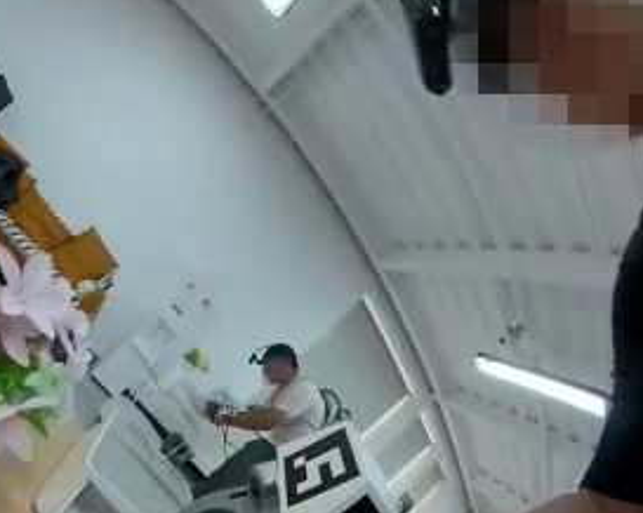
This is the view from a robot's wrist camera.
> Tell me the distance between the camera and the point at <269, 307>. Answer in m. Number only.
3.30
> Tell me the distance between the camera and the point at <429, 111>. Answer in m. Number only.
2.60
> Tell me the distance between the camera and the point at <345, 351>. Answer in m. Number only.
3.84
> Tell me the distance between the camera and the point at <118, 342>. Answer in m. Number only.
2.52
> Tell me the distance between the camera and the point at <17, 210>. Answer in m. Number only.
1.98
